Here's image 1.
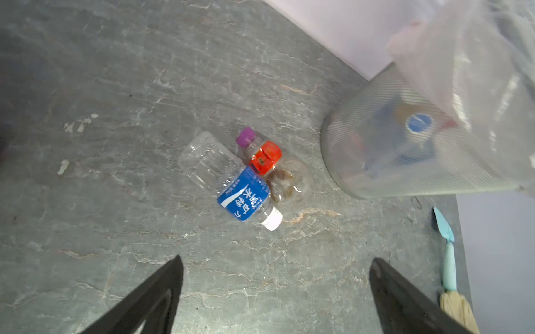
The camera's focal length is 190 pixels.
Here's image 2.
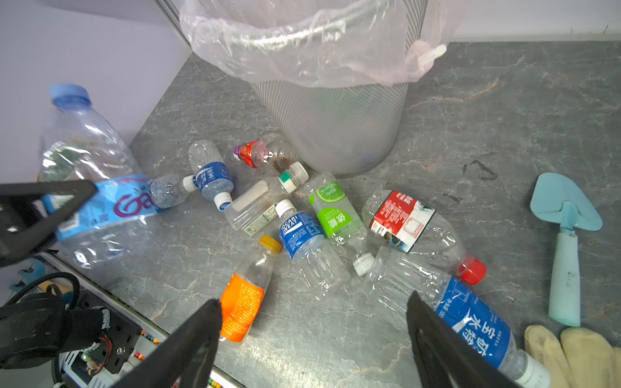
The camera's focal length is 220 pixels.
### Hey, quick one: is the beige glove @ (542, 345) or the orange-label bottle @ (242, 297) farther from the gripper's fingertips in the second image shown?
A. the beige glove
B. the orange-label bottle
A

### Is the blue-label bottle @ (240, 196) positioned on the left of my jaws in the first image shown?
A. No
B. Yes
B

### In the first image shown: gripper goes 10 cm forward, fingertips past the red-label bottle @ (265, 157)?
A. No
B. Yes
A

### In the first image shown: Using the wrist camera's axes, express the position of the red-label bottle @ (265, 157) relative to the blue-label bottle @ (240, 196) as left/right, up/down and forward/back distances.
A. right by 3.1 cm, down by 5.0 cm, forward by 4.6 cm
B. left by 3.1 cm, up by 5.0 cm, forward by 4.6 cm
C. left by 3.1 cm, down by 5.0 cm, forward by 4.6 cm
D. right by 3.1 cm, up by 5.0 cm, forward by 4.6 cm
D

